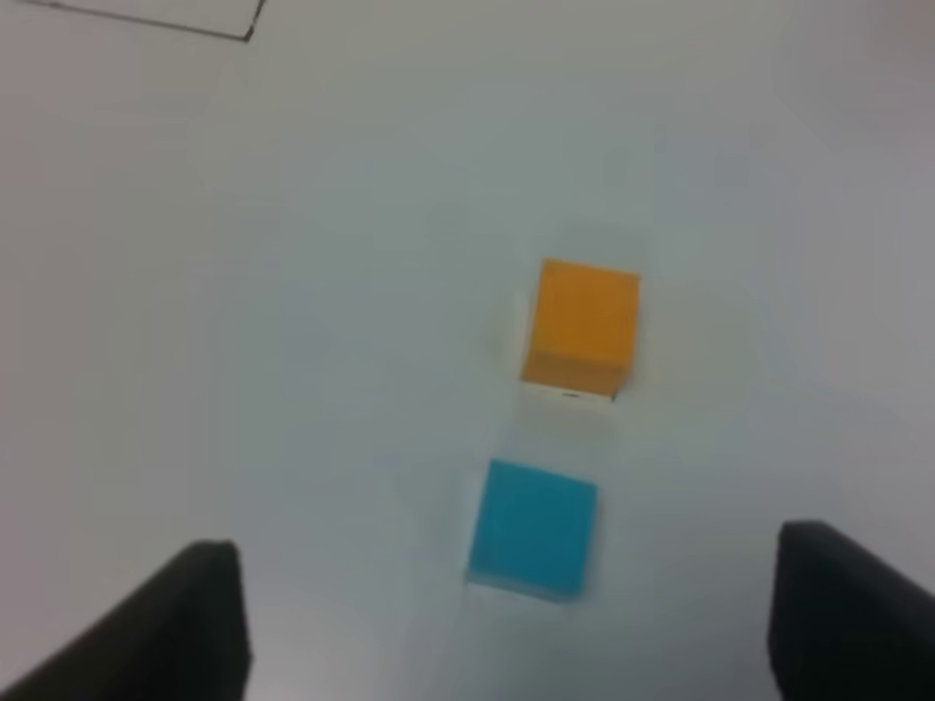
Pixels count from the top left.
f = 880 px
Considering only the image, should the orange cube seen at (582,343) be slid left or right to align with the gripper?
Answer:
left
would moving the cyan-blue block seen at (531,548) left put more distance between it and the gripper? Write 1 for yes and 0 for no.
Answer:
0
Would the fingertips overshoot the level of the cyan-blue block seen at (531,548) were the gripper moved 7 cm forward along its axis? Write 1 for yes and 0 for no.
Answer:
0
